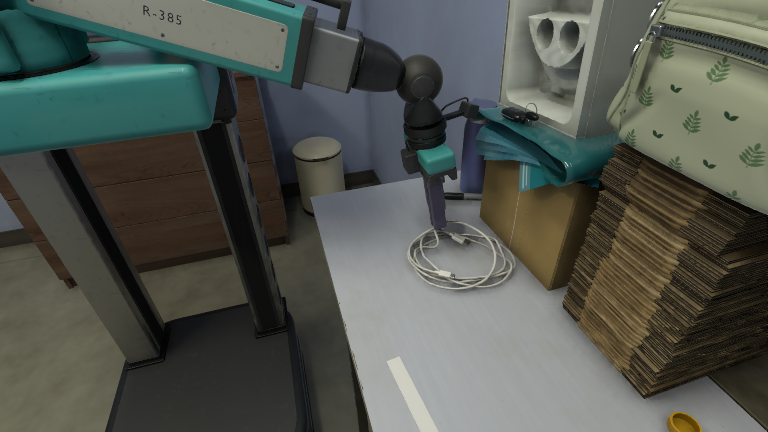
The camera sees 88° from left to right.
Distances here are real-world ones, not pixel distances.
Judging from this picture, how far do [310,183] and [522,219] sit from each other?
149.5cm

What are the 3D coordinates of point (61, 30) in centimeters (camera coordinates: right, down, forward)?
(-41.4, -23.8, 50.9)

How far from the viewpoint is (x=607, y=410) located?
1.616 feet

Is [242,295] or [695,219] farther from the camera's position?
[242,295]

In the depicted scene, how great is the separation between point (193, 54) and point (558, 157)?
0.493m

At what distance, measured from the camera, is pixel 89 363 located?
4.733 ft

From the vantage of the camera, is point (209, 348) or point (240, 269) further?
point (209, 348)

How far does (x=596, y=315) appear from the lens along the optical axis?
55.5 cm

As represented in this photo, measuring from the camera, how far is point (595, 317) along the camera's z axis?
0.561m

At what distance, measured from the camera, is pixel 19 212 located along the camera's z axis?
151.2 centimetres

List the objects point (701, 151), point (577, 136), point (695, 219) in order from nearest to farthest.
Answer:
point (701, 151), point (695, 219), point (577, 136)

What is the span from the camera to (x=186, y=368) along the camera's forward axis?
3.612 ft

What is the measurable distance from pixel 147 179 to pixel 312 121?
86.7 centimetres

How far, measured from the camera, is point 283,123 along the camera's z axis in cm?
209.9

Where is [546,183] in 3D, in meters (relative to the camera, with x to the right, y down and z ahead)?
(0.233, -0.047, 0.569)

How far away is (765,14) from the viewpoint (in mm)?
315

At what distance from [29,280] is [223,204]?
1.573m

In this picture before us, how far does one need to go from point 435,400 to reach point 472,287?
0.684ft

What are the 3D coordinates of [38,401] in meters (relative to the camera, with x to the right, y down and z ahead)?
(-1.154, 0.620, 1.327)

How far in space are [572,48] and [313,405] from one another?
3.996 ft

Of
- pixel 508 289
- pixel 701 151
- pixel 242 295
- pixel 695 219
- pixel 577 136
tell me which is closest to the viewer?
pixel 701 151

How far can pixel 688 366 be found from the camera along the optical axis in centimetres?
48.5

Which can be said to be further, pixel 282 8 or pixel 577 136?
pixel 577 136
